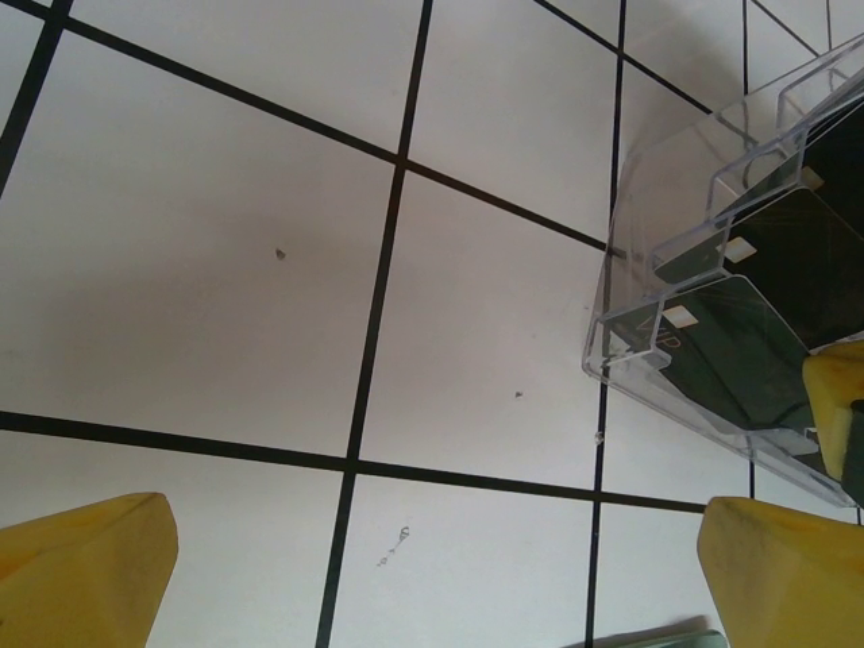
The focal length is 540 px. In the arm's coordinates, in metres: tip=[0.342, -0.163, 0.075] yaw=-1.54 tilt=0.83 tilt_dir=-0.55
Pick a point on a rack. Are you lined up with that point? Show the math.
Rack: pixel (635, 270)
Spot straight below the gripper: (314, 490)
Error right in the picture ≈ 0.123 m
Error up in the picture ≈ 0.079 m
Picture right, in the arm's axes = (cos(yaw), sin(yaw)) = (cos(-1.54), sin(-1.54)) = (0.031, -1.000)
Picture up, in the arm's axes = (-sin(yaw), cos(yaw)) = (1.000, 0.031)
Move = error right × picture right + error up × picture up = 0.123 × (0.031, -1.000) + 0.079 × (1.000, 0.031) = (0.083, -0.121) m
Target = tip + move = (0.342, -0.163) + (0.083, -0.121) = (0.425, -0.284) m
Distance to move = √(0.083² + (-0.121)²) = 0.147 m
Lined up (within 0.02 m)? 0.147 ≥ 0.02, so no
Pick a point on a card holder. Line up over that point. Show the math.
Card holder: pixel (695, 331)
Spot straight below the gripper: (314, 490)
Error right in the picture ≈ 0.129 m
Error up in the picture ≈ 0.052 m
Picture right, in the arm's axes = (cos(yaw), sin(yaw)) = (cos(-1.54), sin(-1.54)) = (0.031, -1.000)
Picture up, in the arm's axes = (-sin(yaw), cos(yaw)) = (1.000, 0.031)
Move = error right × picture right + error up × picture up = 0.129 × (0.031, -1.000) + 0.052 × (1.000, 0.031) = (0.056, -0.127) m
Target = tip + move = (0.342, -0.163) + (0.056, -0.127) = (0.398, -0.290) m
Distance to move = √(0.056² + (-0.127)²) = 0.139 m
Lined up before the move (within 0.02 m)? 0.139 ≥ 0.02, so no
